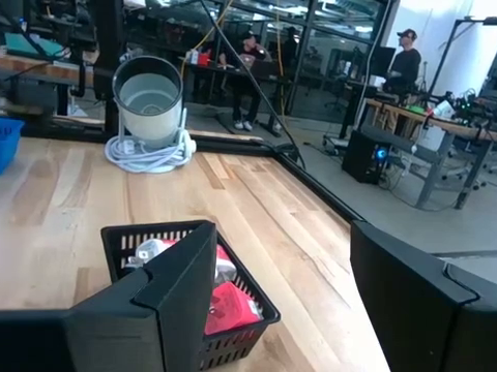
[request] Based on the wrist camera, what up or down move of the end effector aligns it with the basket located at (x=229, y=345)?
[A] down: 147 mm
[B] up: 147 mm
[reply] [A] down: 147 mm
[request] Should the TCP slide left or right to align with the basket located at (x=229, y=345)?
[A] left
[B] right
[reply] [A] left
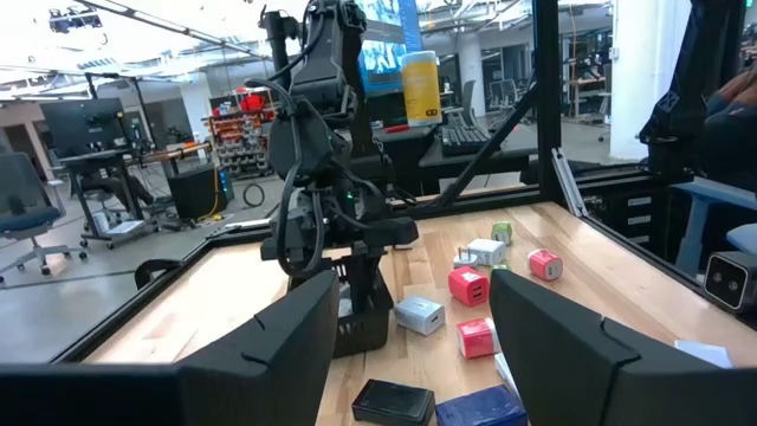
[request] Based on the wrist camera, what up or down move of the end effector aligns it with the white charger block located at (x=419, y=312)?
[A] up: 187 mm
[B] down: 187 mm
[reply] [B] down: 187 mm
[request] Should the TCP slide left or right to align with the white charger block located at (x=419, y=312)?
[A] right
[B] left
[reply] [A] right
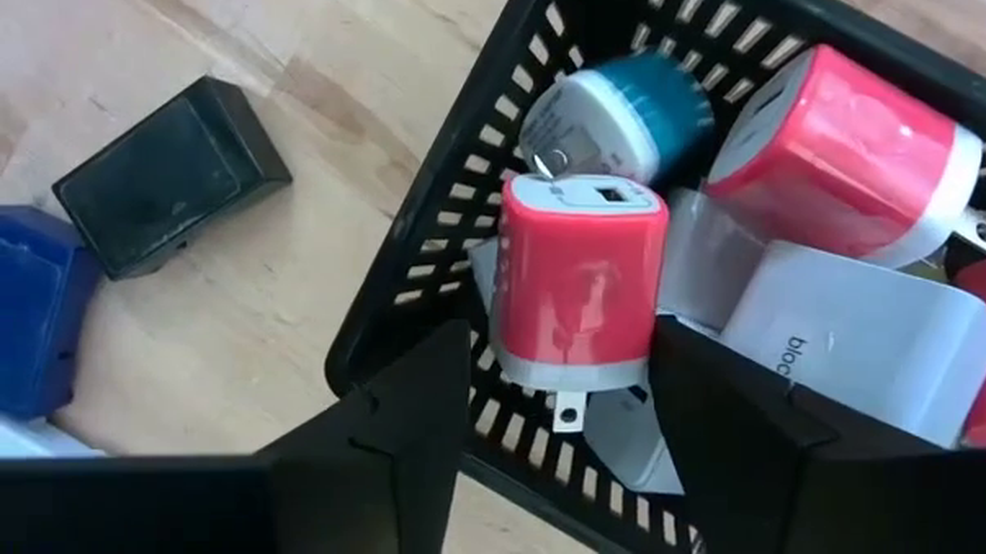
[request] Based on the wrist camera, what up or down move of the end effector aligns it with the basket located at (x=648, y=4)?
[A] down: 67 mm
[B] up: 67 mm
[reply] [B] up: 67 mm
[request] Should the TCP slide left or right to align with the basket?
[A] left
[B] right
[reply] [B] right
